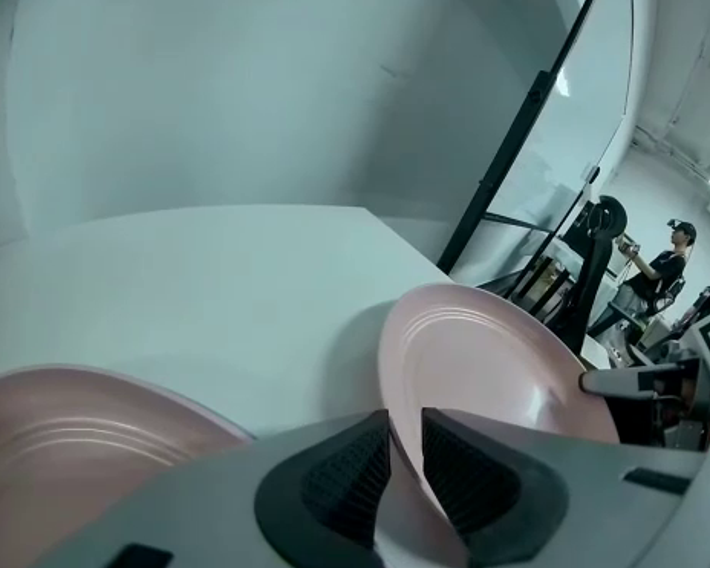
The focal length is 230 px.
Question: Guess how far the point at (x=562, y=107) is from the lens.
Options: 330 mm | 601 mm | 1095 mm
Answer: 330 mm

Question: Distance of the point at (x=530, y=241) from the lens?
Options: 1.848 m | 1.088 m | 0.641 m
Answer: 1.848 m

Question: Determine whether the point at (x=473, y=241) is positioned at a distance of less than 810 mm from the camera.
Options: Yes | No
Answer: No

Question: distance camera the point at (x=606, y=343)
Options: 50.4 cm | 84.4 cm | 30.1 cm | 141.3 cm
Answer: 84.4 cm

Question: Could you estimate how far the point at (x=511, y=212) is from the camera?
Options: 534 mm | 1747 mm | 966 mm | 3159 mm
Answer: 534 mm

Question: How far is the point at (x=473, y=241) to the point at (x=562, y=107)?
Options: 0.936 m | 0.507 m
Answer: 0.936 m

